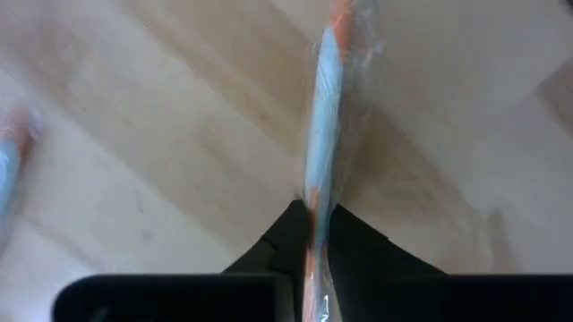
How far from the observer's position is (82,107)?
98 mm

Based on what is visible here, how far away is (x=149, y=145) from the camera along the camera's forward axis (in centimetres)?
10.1

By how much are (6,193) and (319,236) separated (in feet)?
0.374

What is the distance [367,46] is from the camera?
0.092 meters

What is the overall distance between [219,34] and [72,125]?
6.1cm

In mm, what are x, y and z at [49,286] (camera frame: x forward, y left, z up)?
(116, 96, -50)

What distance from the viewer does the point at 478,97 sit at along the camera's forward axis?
9.6cm

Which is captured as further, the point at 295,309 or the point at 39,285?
the point at 39,285

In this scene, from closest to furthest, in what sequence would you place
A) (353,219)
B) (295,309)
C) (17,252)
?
(295,309), (353,219), (17,252)

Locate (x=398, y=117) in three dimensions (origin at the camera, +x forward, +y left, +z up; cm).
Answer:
(9.8, -3.7, 1.6)

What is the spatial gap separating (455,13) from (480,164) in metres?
0.051

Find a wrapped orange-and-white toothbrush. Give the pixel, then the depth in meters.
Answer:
[324, 117], 0.098 meters

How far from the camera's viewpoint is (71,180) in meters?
0.104

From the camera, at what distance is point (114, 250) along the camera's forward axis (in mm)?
112

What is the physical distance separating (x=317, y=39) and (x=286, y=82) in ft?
0.054

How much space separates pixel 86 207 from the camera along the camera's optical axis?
4.22 inches

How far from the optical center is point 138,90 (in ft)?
0.316

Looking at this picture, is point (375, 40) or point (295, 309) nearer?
point (295, 309)
